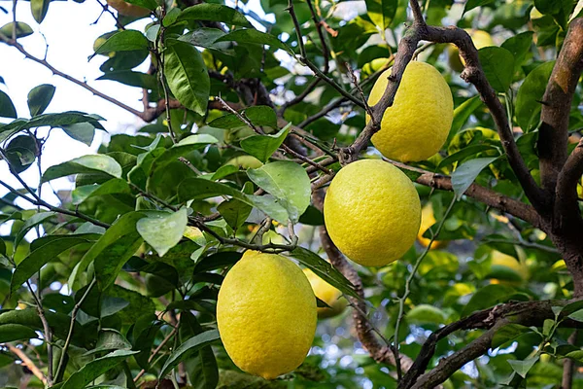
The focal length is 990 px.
[request] How far does the glossy leaf at (85, 167) lie from the point of view of this shot (cm)?
[reply] 72.8 centimetres
[request] Depth estimate for the ripe lemon at (266, 314), please. I need it in cm.
[reply] 72.6 centimetres
[request] What's the depth to the green leaf at (222, 189) (cm)?
[reply] 68.2 centimetres
[request] Tell me how far into the scene the thick brown branch at (560, 107) sits, measured from the camera. I need it in cm.
[reply] 98.3 centimetres
[request] How far do you reckon the dark green leaf at (43, 258) is from the glossy leaf at (85, 167) (cm)?
[reply] 11.4 centimetres
[request] What's the as-the-crow-flies distance from the spot at pixel (431, 121) to the green leaf at (222, 189) (cm)?
[reply] 23.9 centimetres
[request] camera to the spot at pixel (30, 318) distance pls
I need it in cm.
[reply] 90.2 centimetres
[request] Depth reading at the dark green leaf at (43, 258) (cm)?
[reply] 80.2 centimetres
